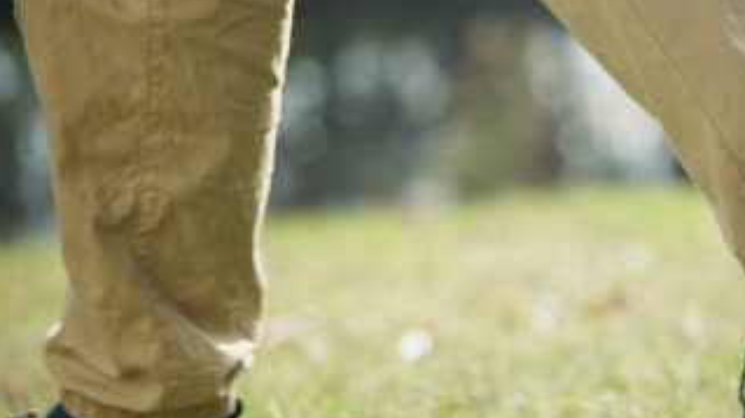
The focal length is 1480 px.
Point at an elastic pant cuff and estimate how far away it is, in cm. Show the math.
Location: (148, 416)
Edge pixels: (66, 409), (230, 414)
Apparent size = sqrt((230 - 66)^2 + (414 - 409)^2) = 164 px
Actual size ≈ 12.0 cm
Depth = focal length * actual size / apparent size = 1480 * 12.0 / 164 = 108.3 cm
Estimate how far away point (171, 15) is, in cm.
102.8
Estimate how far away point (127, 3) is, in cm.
102.8
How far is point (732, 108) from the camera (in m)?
0.953
